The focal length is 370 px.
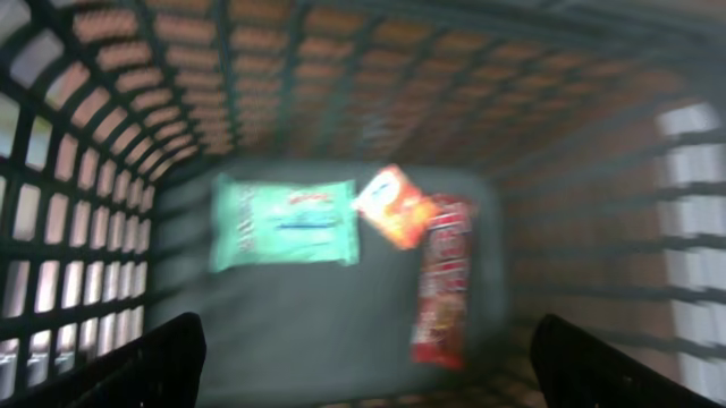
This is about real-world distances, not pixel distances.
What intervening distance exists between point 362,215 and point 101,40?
25.9 centimetres

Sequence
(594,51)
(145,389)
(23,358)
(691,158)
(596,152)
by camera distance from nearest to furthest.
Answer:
(145,389)
(23,358)
(594,51)
(691,158)
(596,152)

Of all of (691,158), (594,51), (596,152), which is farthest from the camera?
(596,152)

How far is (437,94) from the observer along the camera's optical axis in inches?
10.16

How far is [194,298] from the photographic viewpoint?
33.1 centimetres

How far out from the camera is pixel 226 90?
0.245 meters

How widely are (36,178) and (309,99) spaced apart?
0.160 meters

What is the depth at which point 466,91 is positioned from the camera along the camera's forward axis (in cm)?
25.4

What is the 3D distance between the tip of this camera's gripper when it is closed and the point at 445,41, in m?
0.172

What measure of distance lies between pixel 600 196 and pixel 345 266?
0.784 feet

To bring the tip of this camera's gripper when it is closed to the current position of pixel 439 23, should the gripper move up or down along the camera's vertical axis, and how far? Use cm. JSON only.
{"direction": "up", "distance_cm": 12.8}

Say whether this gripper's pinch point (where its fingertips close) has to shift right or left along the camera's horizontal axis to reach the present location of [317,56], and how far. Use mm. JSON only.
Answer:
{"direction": "left", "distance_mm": 28}

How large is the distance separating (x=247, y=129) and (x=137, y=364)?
0.833ft

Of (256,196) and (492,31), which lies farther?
(256,196)

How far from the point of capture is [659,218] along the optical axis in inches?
10.53

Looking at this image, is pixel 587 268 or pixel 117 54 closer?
pixel 117 54

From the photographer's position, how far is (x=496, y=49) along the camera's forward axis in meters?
0.211

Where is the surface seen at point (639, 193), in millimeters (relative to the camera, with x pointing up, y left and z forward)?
(9, -210, 281)

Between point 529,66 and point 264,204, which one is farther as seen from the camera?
point 264,204

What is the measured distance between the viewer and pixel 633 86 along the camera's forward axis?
234 millimetres

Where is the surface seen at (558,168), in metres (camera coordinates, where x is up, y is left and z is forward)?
(0.034, -0.178, 0.339)

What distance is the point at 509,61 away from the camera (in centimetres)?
22.2

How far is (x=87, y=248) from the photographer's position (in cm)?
23.0

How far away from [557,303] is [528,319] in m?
0.042

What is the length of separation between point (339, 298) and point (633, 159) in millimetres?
279

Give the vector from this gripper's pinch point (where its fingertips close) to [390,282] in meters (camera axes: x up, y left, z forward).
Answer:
(-0.047, -0.027, 0.288)

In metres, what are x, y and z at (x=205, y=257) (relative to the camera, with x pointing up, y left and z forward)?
(-0.049, 0.148, 0.339)
